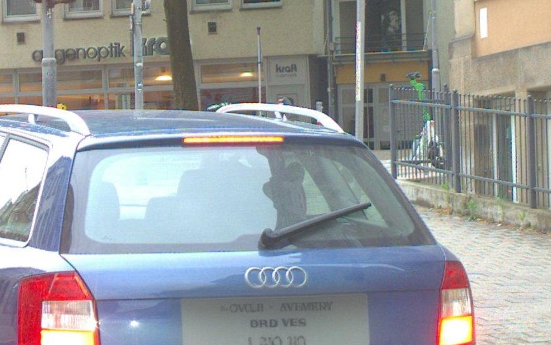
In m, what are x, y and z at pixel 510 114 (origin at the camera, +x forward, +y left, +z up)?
(22.51, -2.41, 0.59)

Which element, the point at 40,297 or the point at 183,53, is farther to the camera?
the point at 183,53

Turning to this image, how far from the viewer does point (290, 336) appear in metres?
6.71

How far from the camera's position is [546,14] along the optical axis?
829 inches

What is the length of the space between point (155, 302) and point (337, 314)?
1.87 ft

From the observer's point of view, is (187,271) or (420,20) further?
(420,20)

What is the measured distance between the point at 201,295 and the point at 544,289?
347 inches

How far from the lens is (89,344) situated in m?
6.60

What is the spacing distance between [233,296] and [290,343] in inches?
8.9

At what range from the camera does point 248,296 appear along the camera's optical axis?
6.66 metres

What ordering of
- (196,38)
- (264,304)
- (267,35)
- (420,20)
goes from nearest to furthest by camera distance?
1. (264,304)
2. (196,38)
3. (267,35)
4. (420,20)

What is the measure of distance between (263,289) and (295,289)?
10 centimetres

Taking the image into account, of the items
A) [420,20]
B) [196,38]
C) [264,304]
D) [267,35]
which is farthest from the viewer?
[420,20]

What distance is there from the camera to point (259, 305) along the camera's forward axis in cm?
667

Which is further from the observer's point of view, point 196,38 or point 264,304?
point 196,38

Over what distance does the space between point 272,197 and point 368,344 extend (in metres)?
0.62

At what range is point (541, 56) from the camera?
21114 millimetres

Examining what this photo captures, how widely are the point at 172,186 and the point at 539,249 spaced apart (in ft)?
37.1

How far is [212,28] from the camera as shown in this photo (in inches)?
2335

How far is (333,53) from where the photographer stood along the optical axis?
193ft

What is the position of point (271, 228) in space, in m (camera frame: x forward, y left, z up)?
(7.02, 0.01, -0.18)

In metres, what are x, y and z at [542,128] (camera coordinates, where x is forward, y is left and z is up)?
(21.21, -2.58, 0.42)

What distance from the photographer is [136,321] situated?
21.7ft
